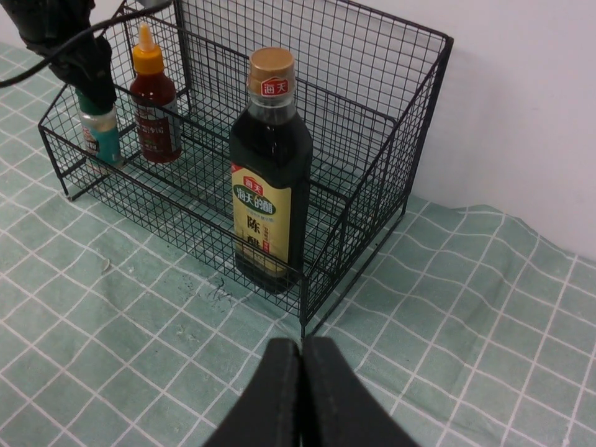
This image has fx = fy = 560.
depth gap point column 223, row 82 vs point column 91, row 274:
5.7 in.
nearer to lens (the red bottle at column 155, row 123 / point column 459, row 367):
Point column 459, row 367.
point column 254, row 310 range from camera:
23.7 in.
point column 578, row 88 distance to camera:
21.7 in.
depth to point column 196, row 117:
32.5 in.
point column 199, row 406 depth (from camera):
20.8 in.
